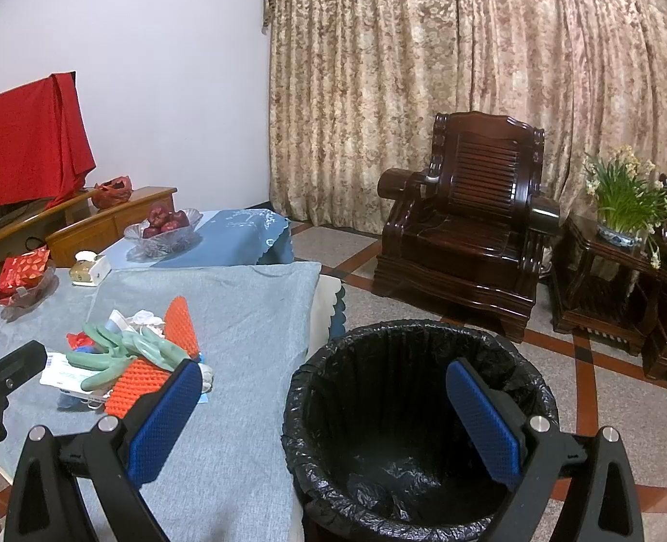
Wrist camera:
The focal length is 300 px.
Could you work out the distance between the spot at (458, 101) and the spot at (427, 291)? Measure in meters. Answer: 1.24
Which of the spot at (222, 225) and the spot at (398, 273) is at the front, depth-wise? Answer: spot at (222, 225)
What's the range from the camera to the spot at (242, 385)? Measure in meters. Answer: 0.37
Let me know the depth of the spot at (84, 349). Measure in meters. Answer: 0.34
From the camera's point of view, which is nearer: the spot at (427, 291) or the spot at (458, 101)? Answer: spot at (427, 291)
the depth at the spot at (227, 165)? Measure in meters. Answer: 2.23
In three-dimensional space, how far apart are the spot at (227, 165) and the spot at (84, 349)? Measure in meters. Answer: 2.19
